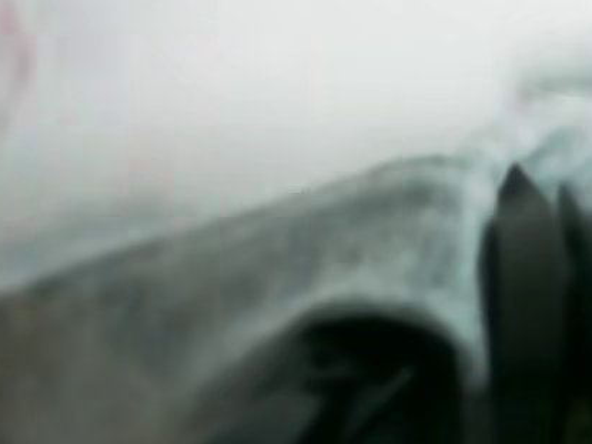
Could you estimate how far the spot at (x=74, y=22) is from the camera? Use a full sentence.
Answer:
The distance from the camera to the spot at (x=74, y=22) is 0.452 metres.
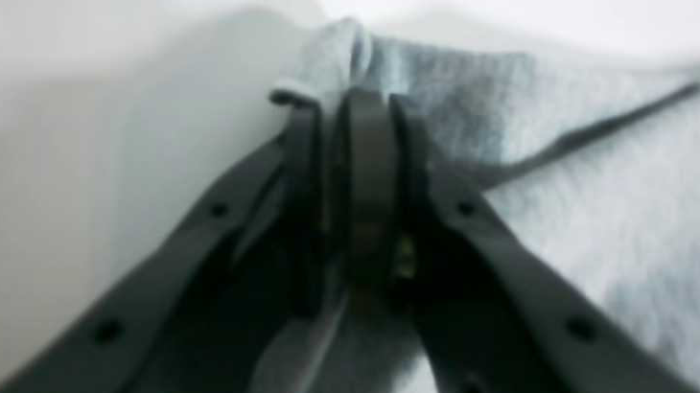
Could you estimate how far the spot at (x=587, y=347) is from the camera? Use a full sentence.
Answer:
The distance from the camera to the spot at (x=587, y=347) is 0.062 metres.
